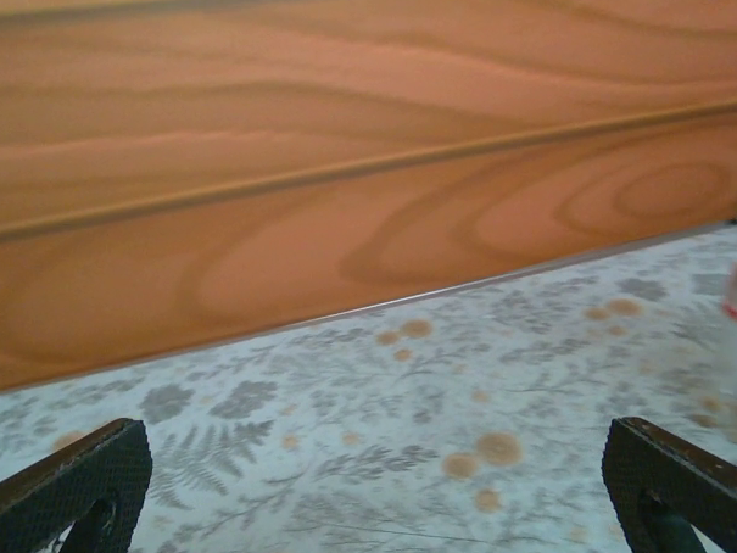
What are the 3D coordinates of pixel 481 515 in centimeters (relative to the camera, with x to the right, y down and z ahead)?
(8.8, 18.7, 36.8)

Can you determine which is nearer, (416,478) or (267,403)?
(416,478)

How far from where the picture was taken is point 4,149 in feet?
1.610

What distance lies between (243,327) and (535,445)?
40.5 centimetres

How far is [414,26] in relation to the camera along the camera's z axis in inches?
21.69

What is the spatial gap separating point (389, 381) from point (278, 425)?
0.125 m

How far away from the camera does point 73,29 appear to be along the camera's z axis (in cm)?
46.3

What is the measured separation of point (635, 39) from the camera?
0.630m

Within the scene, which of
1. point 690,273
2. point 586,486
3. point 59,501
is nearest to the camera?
point 59,501

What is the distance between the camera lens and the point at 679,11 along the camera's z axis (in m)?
0.627

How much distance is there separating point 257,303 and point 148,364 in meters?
0.155

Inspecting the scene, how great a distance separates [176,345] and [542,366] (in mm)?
465

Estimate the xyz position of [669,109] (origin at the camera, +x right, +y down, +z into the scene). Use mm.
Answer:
(442, -246, 693)

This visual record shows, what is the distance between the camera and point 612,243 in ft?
2.547

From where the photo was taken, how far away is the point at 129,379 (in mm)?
561

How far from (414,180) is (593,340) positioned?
0.973 feet

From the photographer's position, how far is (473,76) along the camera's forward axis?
1.959 feet

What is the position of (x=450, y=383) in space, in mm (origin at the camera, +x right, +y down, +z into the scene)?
(87, 113, 505)

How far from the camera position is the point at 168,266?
593 millimetres

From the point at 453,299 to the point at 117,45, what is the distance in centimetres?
48.9

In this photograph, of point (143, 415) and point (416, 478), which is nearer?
point (416, 478)

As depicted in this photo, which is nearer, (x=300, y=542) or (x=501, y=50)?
(x=300, y=542)

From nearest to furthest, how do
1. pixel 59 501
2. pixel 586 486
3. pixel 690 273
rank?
pixel 59 501 < pixel 586 486 < pixel 690 273
